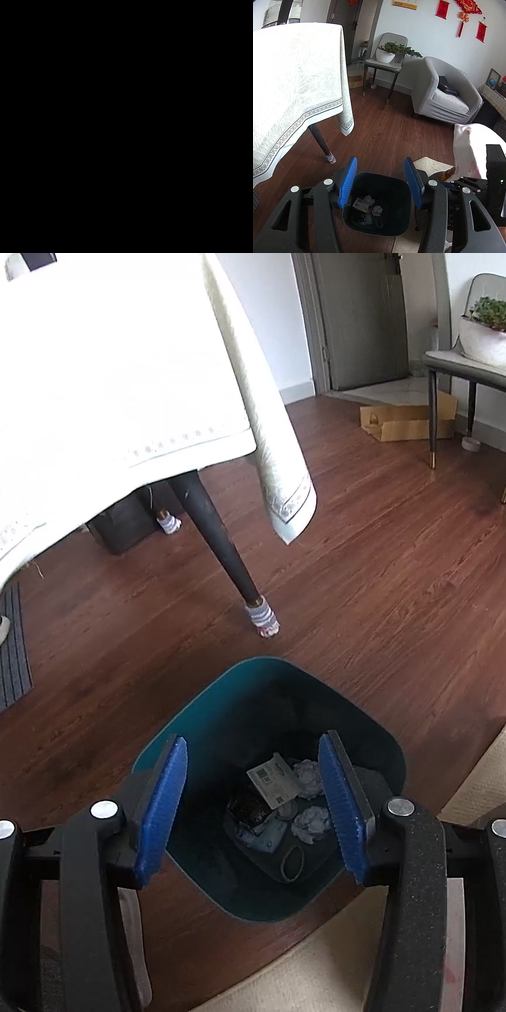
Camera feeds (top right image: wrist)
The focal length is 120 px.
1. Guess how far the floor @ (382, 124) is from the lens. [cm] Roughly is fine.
110 centimeters.
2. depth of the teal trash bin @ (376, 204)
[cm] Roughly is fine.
56 centimeters.
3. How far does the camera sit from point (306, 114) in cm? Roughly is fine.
29 centimeters.
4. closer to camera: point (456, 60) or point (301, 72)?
Point (301, 72).
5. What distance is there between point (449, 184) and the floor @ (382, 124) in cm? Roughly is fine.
93 centimeters.
